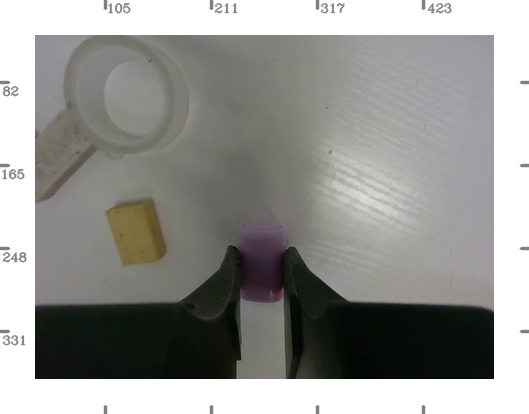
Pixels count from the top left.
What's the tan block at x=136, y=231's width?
Something like 2.4 centimetres.
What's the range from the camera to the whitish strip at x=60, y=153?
13.8 centimetres.
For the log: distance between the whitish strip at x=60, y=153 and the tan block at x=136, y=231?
5.2 centimetres
